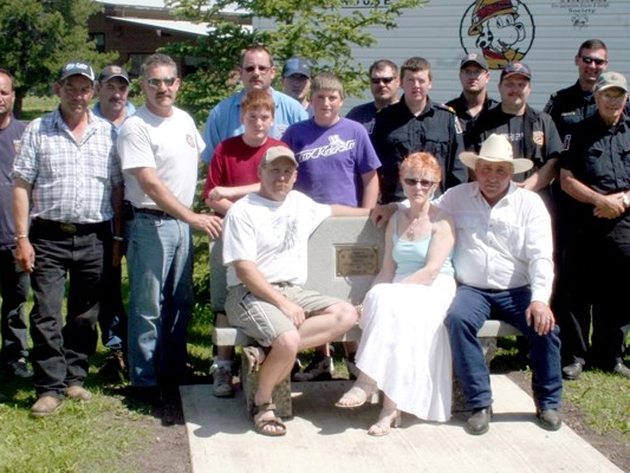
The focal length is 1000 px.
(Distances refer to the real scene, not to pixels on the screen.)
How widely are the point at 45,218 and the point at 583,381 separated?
3.41 m

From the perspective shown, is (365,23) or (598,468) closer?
(598,468)

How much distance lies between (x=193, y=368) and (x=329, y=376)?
0.91 meters

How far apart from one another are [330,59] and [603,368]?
3.27 m

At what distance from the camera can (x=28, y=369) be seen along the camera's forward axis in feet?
21.1

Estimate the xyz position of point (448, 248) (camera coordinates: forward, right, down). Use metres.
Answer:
(5.59, 0.75, 0.07)

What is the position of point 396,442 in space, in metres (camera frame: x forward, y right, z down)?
(5.16, 0.42, 1.07)

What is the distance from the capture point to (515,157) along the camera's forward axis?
619 centimetres

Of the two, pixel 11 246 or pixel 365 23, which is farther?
pixel 365 23

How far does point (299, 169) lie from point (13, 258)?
6.19 ft

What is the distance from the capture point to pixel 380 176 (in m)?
6.27

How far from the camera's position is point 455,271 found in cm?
576

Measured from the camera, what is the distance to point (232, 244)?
17.4ft

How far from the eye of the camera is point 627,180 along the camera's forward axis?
6148 mm

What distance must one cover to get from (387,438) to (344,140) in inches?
68.9

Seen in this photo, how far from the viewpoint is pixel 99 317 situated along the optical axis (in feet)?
21.8

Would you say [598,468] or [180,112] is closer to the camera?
[598,468]

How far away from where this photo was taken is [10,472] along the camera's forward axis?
15.4 feet

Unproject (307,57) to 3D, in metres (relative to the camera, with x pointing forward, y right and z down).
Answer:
(7.68, -0.05, -1.38)

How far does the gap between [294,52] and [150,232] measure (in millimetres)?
2546

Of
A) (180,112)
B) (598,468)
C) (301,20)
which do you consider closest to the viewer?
(598,468)

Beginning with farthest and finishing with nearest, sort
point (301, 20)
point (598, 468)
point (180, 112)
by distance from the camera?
point (301, 20) > point (180, 112) > point (598, 468)

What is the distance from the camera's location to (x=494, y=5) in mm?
10524
